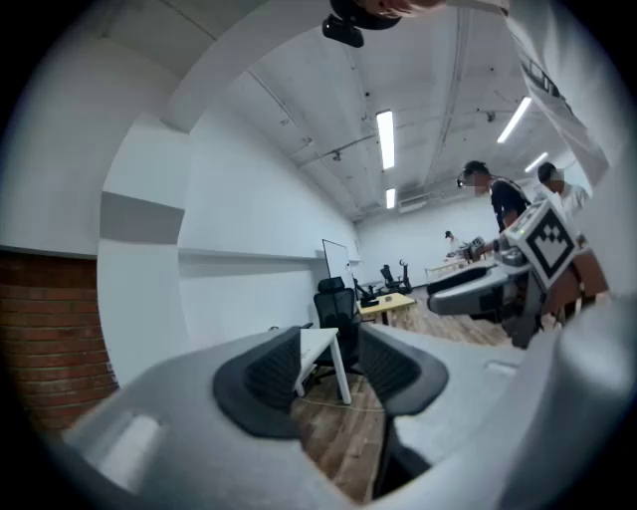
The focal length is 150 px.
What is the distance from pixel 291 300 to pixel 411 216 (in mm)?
4427

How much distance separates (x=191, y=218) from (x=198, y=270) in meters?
0.34

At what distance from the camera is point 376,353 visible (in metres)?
0.08

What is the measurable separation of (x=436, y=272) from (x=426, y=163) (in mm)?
2706

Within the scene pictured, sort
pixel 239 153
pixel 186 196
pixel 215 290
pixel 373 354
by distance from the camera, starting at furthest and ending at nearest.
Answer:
pixel 239 153
pixel 215 290
pixel 186 196
pixel 373 354

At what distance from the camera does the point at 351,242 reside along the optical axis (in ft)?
12.86

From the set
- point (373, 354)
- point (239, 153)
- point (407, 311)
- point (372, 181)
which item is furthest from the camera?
point (372, 181)

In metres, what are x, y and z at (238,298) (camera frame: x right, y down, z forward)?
(-0.646, 0.338, 1.048)

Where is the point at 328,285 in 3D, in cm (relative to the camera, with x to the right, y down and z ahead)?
(7.8, 36.8, 176.3)

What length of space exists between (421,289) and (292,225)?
13.215 feet

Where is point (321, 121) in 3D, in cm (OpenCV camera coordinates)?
(-0.5, -173.9, 158.2)

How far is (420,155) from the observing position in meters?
2.46

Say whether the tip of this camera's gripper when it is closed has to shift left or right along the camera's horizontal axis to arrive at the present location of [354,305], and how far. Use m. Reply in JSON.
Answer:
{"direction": "right", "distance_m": 0.357}

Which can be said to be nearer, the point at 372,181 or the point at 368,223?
the point at 372,181

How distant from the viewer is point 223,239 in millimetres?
895

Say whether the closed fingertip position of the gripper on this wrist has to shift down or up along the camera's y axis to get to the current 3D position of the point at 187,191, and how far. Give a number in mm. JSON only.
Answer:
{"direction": "up", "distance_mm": 440}

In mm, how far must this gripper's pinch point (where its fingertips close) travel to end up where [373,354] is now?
39

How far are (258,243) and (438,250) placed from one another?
4.68 m

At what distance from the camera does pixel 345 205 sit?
3798 mm

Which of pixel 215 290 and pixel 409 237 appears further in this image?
pixel 409 237

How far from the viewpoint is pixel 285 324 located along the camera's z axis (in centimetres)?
139.2

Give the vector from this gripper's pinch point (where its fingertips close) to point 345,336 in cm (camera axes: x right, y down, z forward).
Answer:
(24.8, 83.7, 140.2)

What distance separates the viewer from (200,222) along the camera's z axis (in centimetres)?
76.5

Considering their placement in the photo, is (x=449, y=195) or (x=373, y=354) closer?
(x=373, y=354)

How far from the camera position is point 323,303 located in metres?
1.73

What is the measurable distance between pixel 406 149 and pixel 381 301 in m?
2.77

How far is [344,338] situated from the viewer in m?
1.53
